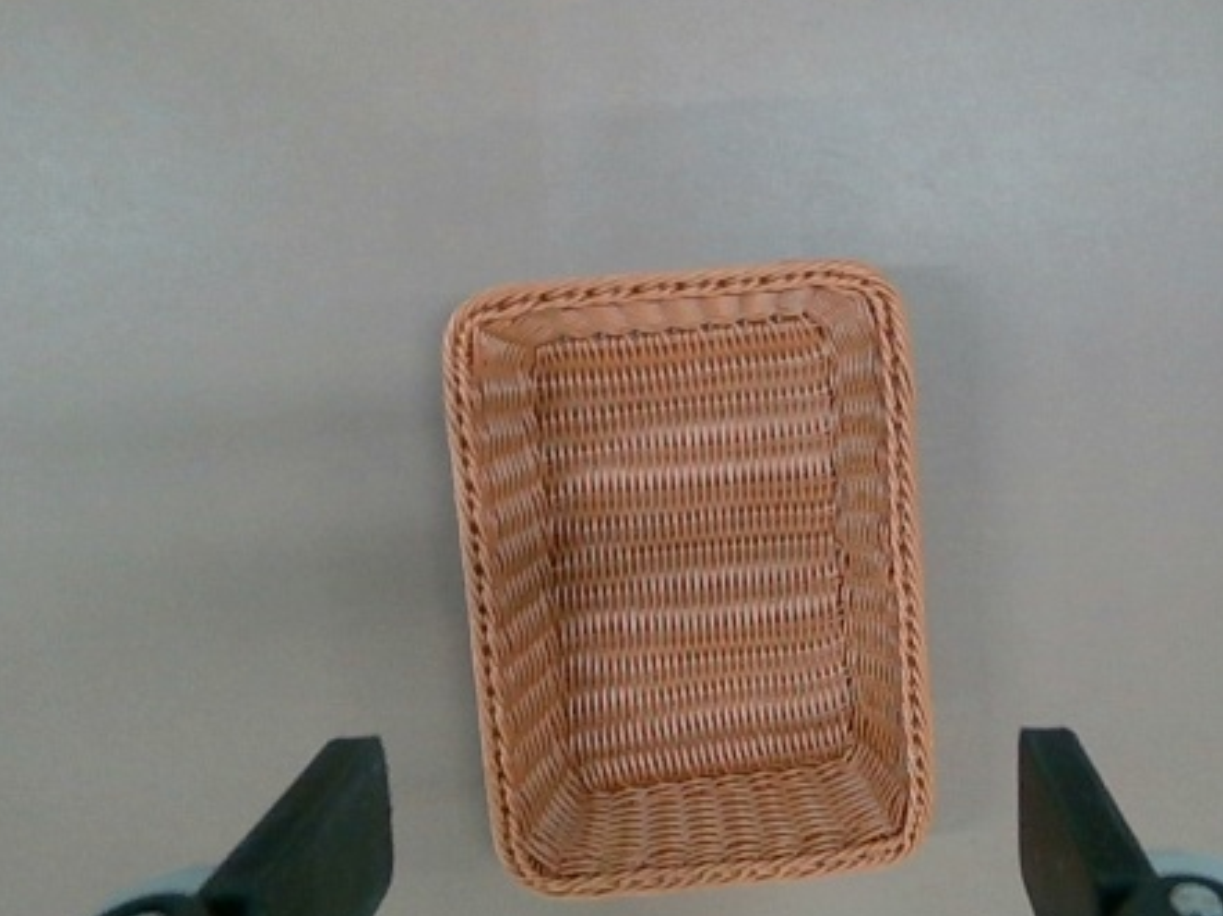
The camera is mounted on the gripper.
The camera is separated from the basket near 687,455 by 25 inches.
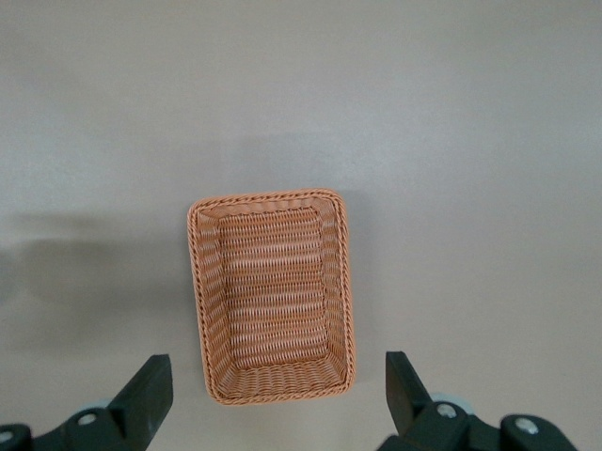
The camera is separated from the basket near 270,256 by 25 inches.
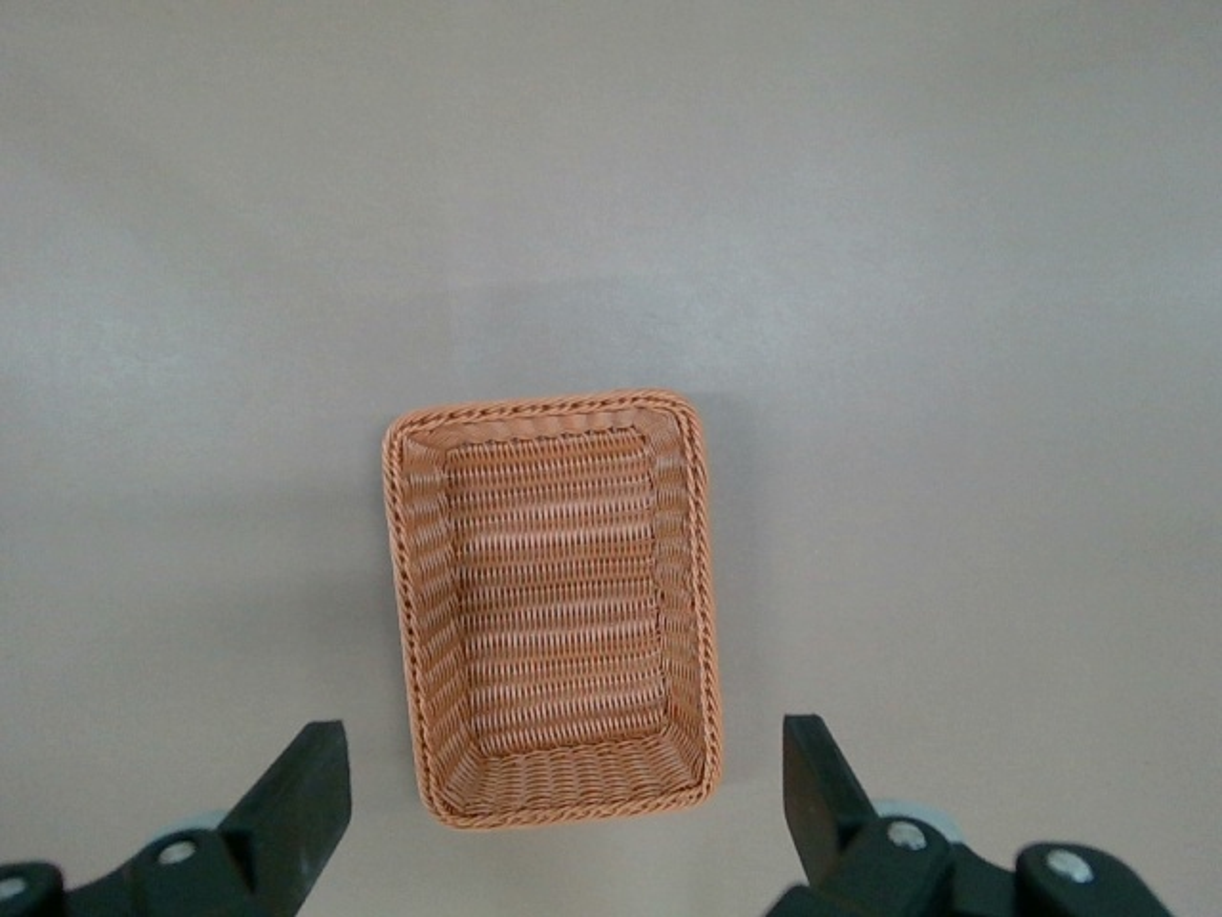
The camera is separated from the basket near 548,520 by 25 inches.
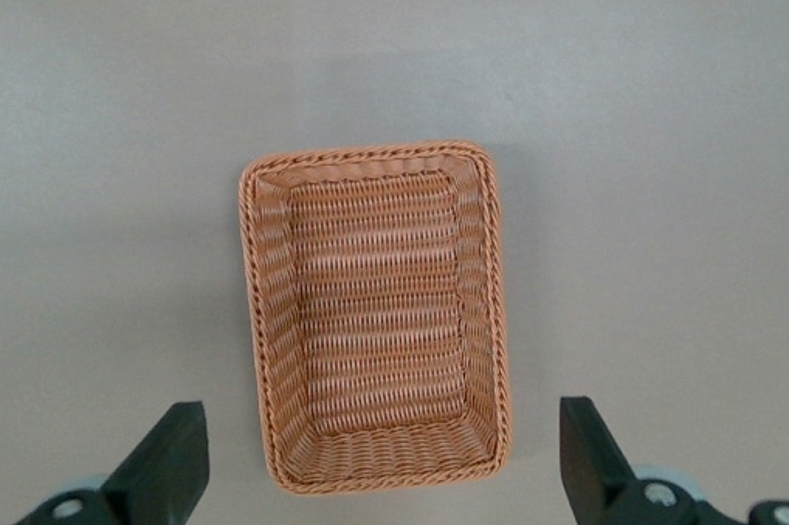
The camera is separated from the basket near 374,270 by 25 inches.
